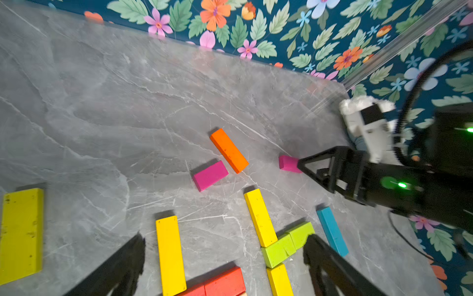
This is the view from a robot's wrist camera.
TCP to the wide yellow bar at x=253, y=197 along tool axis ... 174 mm
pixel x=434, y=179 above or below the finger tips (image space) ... above
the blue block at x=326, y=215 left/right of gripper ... right
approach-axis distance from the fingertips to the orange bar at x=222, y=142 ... 237 mm
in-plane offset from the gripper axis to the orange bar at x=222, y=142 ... 12 mm left / 50 mm down
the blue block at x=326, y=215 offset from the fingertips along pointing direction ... 195 mm
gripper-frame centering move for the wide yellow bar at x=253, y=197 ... 47 mm right / 128 mm down
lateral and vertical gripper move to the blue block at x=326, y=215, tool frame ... 210 mm right / 193 mm down
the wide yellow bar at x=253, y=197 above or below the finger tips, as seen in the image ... above
